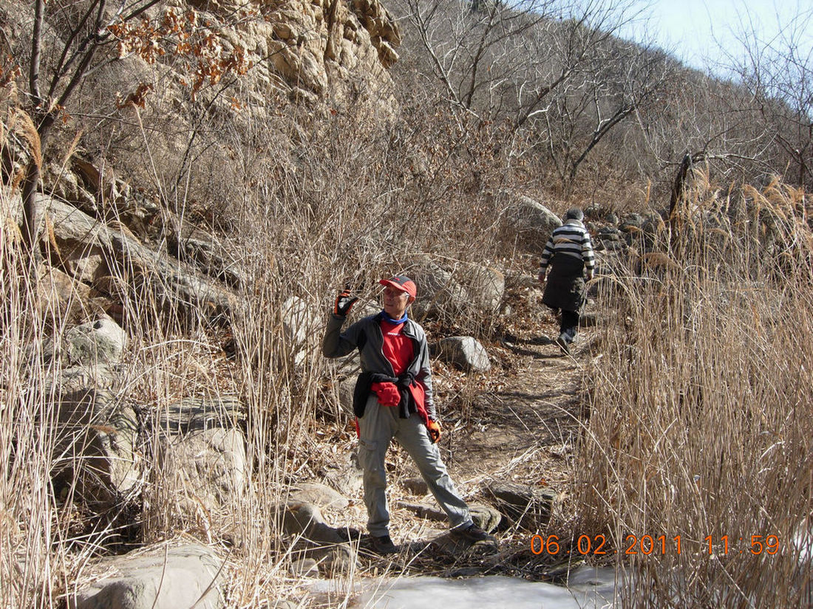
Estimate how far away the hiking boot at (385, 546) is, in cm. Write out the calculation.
Edge pixels: (370, 545), (396, 545)
Actual size: about 15.4 cm
Size in the image = 396 - 370 = 26 px
Focal length: about 840 px
Depth = focal length * actual size / size in the image = 840 * 15.4 / 26 = 497.5 cm
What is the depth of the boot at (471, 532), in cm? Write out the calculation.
Edge pixels: (452, 535), (492, 536)
Actual size: about 24.9 cm
Size in the image = sqrt((492 - 452)^2 + (536 - 535)^2) = 40 px
Depth = focal length * actual size / size in the image = 840 * 24.9 / 40 = 522.9 cm
